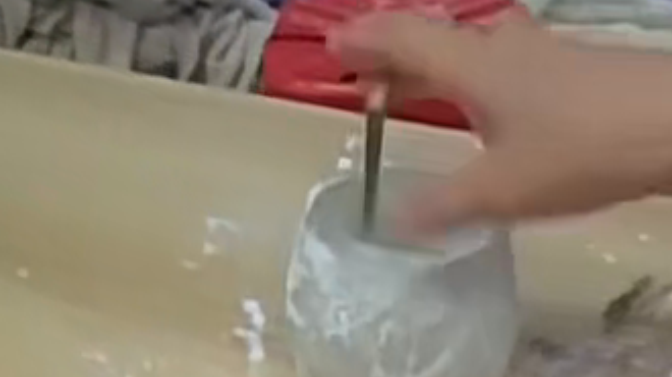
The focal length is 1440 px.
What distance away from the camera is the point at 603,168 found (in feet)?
1.402

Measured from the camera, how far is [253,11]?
80.28 inches

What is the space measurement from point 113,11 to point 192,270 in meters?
1.247

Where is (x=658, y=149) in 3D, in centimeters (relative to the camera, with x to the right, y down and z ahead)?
(9.1, -1.1, 41.9)

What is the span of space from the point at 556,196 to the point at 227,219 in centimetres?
29.7

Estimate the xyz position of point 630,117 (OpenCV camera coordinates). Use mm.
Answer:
(84, -20, 424)

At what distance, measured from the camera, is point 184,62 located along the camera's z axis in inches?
77.72

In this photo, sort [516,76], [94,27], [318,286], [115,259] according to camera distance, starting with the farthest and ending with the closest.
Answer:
[94,27] > [115,259] > [318,286] > [516,76]

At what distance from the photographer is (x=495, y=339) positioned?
53.0 cm

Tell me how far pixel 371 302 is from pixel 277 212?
0.216 meters

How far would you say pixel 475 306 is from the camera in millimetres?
525

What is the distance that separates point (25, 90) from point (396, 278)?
36.8 cm

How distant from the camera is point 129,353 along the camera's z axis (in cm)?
61.8

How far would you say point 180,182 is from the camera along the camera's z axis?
74.3cm

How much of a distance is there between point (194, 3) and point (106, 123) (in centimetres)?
119.6

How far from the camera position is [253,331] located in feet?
2.083

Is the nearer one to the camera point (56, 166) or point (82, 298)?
point (82, 298)

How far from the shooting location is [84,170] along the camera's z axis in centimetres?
75.5

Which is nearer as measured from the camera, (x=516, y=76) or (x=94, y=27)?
(x=516, y=76)

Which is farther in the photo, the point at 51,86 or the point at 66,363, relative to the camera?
the point at 51,86

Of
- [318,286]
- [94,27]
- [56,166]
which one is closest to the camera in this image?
[318,286]

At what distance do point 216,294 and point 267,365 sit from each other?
69 millimetres

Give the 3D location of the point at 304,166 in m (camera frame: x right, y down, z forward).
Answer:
(-0.017, -0.012, 0.780)
